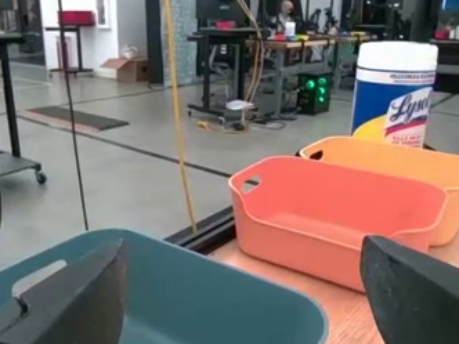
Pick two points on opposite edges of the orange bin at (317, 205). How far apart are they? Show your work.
Physical size ≈ 18.9 cm
Edge pixels: (233, 205), (429, 243)
Size in the image = √((429 − 233)² + (243 − 205)²) = 200 px
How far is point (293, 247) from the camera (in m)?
0.440
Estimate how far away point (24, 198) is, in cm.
241.7
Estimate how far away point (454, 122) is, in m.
3.891
